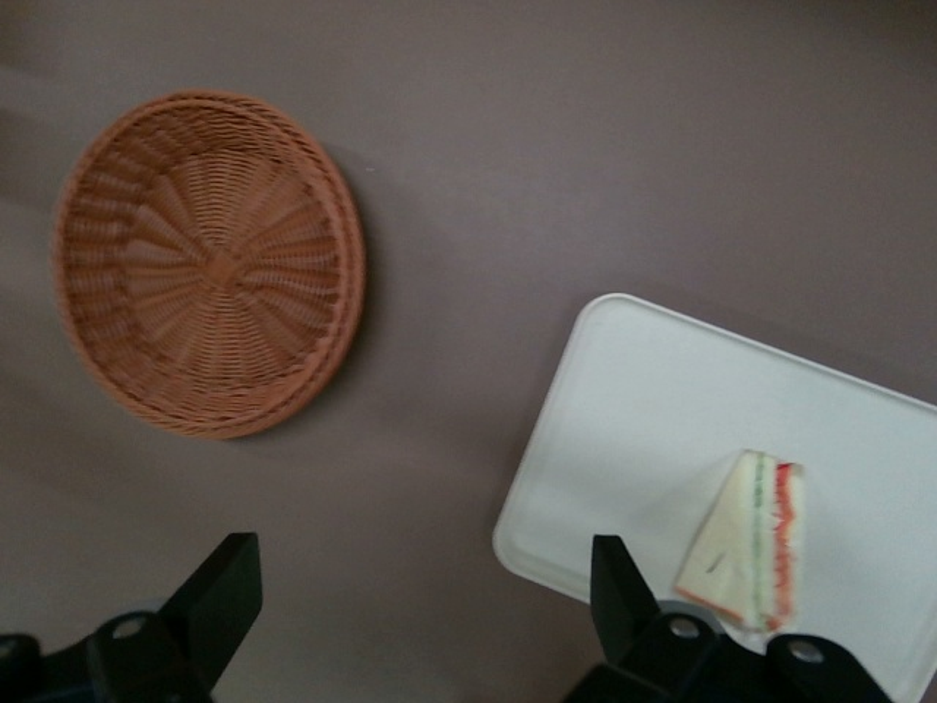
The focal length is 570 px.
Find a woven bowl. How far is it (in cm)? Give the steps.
Pixel: (210, 249)
Edges: (208, 93), (208, 437)
Apparent size = 437 - 93 = 344 px
True size: about 28.9 cm
Distance = focal length * true size / apparent size = 570 * 28.9 / 344 = 47.9 cm
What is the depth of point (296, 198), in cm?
50.4
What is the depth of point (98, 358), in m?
0.511
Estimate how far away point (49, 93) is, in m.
0.549
